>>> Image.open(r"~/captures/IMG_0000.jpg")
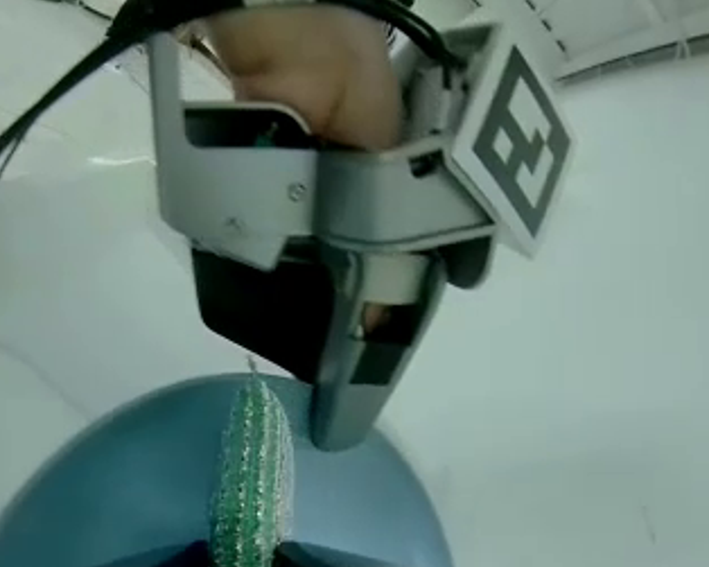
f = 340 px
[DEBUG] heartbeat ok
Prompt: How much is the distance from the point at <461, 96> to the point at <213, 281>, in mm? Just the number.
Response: 119

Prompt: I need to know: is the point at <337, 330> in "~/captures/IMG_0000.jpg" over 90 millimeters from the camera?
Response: yes

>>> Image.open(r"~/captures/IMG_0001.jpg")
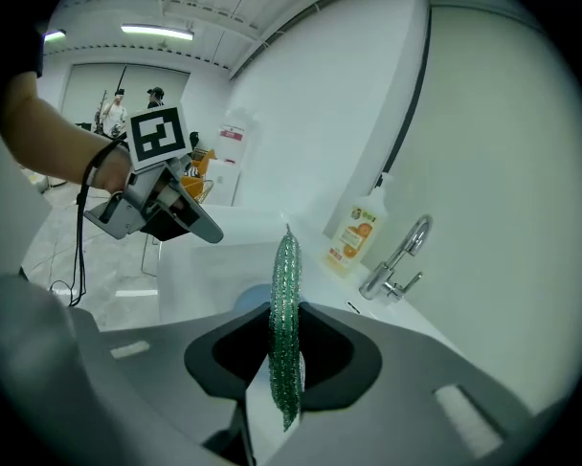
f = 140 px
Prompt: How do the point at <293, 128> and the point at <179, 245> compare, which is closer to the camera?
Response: point at <179, 245>

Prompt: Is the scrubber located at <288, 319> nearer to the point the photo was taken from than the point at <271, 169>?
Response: yes

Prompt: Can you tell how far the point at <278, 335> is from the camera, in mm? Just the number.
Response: 85

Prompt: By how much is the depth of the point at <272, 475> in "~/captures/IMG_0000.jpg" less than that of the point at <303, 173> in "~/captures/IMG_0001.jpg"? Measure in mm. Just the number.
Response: 538

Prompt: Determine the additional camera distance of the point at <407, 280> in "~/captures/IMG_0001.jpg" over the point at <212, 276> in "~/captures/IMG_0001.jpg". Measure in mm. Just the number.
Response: 155

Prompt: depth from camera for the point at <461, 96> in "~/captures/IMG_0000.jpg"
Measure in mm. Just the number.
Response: 110

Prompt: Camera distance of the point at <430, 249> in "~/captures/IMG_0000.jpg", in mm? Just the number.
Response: 134

